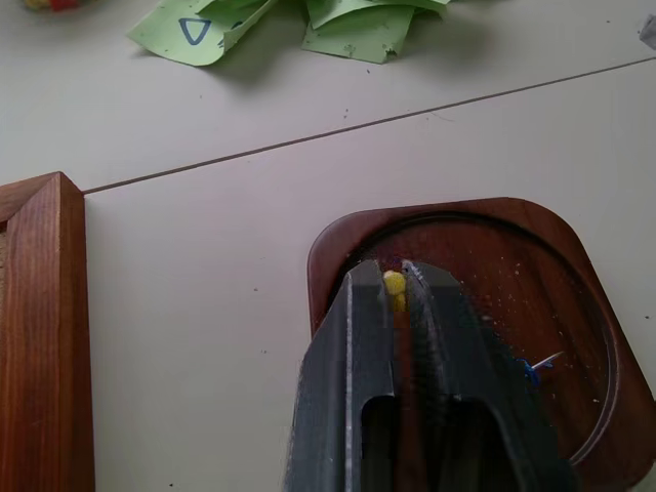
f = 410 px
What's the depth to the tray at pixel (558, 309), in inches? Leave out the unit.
5.6
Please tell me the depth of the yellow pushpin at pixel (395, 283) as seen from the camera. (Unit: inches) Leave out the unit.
3.5
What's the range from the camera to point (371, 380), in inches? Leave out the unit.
2.4
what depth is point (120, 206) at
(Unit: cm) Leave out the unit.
17.0
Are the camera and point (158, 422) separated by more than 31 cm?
Nope
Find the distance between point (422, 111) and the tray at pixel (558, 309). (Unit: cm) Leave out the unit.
11.5
